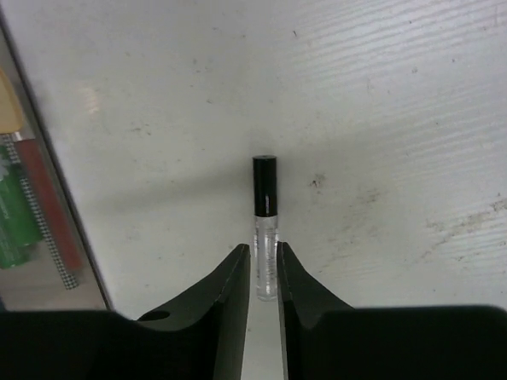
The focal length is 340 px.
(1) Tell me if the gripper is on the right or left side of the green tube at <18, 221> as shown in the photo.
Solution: right
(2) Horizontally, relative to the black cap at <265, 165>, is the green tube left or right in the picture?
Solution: left
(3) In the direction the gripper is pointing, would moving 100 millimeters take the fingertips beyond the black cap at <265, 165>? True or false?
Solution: true
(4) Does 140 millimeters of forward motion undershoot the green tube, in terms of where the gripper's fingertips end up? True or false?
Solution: false
